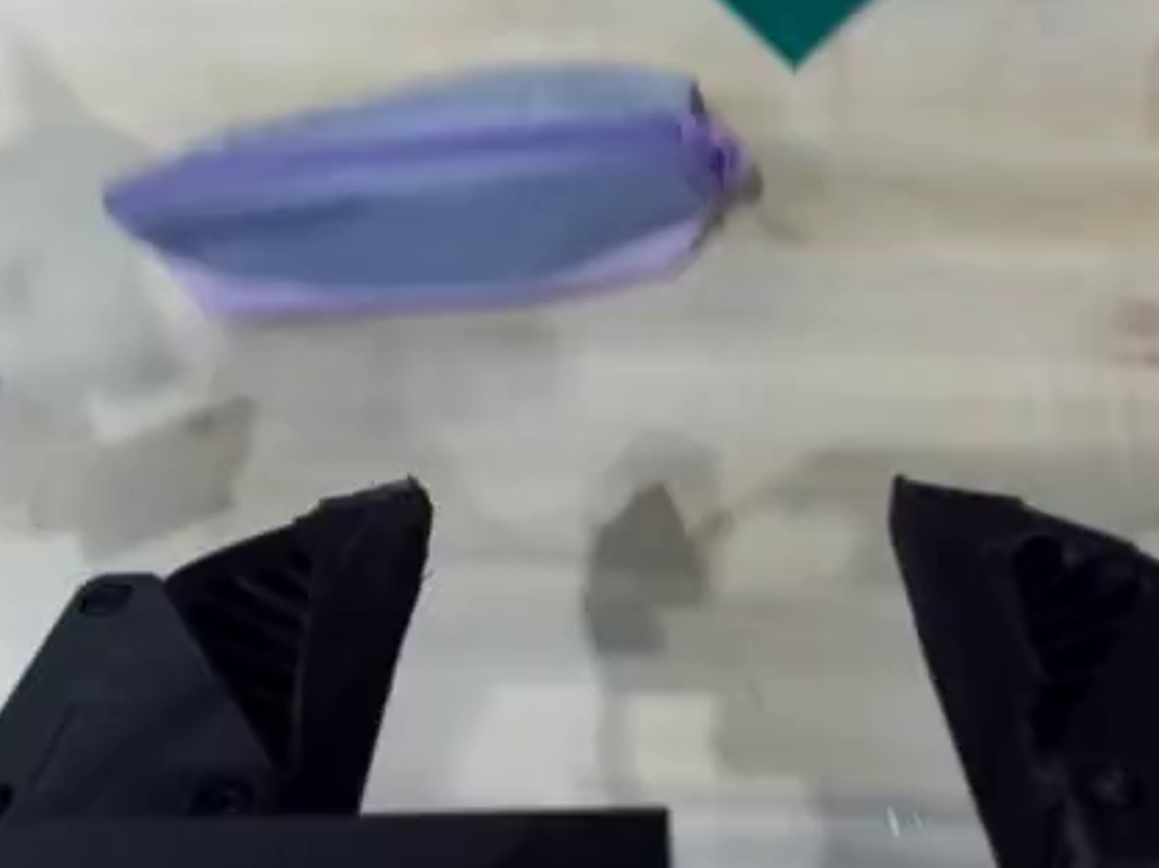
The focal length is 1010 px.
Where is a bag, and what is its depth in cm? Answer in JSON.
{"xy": [519, 184], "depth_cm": 33.3}
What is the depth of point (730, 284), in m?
0.408
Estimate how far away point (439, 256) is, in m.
0.356
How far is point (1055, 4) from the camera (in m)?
0.410
